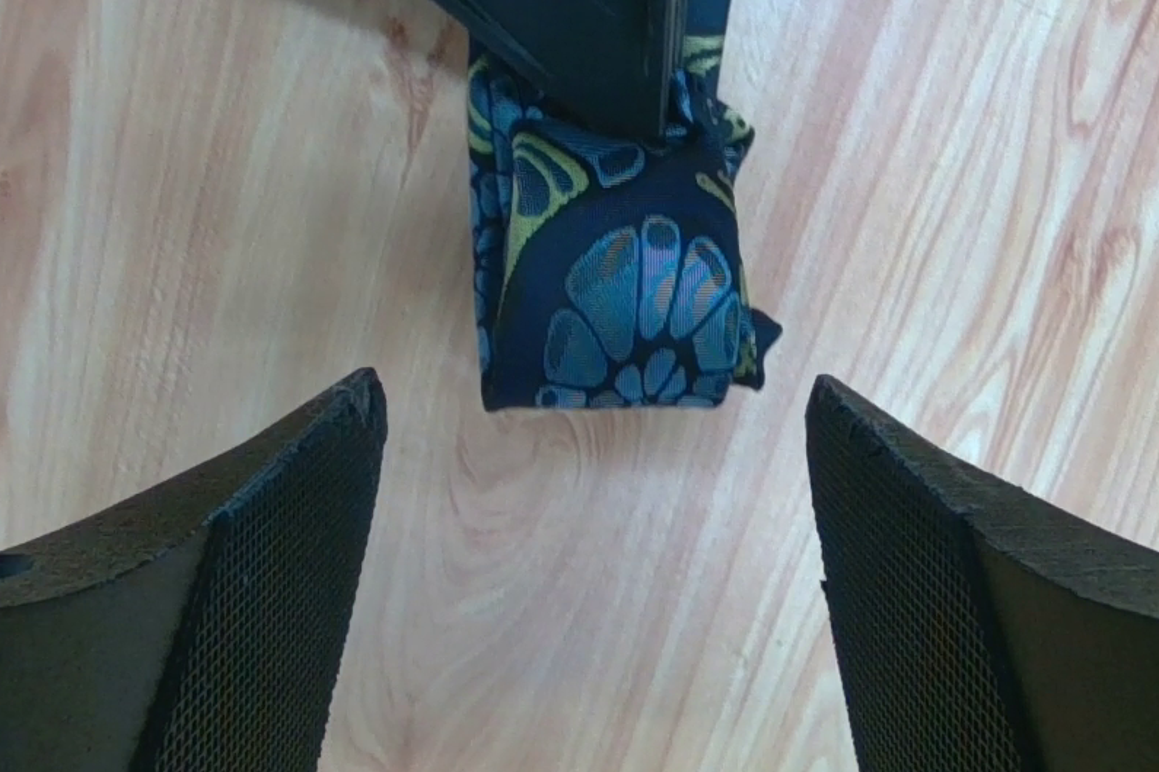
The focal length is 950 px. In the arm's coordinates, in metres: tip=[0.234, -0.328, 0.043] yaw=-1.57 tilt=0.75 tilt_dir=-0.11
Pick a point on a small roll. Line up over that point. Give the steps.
Small roll: pixel (617, 297)
Spot straight below the gripper: (593, 403)
Offset right in the picture ≈ 0.003 m
Offset up in the picture ≈ 0.017 m
Picture right, in the arm's axes = (cos(yaw), sin(yaw)) = (cos(-1.57), sin(-1.57)) = (0.001, -1.000)
Picture up, in the arm's axes = (-sin(yaw), cos(yaw)) = (1.000, 0.001)
Move = offset right * picture right + offset up * picture up = 0.003 * (0.001, -1.000) + 0.017 * (1.000, 0.001) = (0.017, -0.003) m
Target = tip + move = (0.234, -0.328) + (0.017, -0.003) = (0.251, -0.331) m
Length of the move = sqrt(0.017^2 + (-0.003)^2) = 0.017 m
Already lined up (within 0.02 m)? 0.017 < 0.02, so yes
